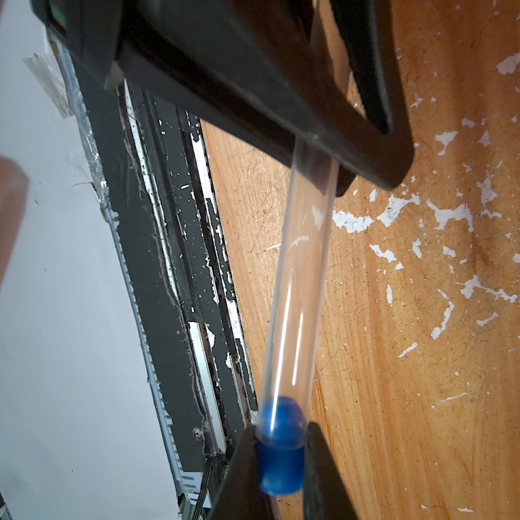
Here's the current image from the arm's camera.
The Euclidean distance from the gripper fingertips to the small bright blue stopper seen at (281, 453) is 1.2 cm.
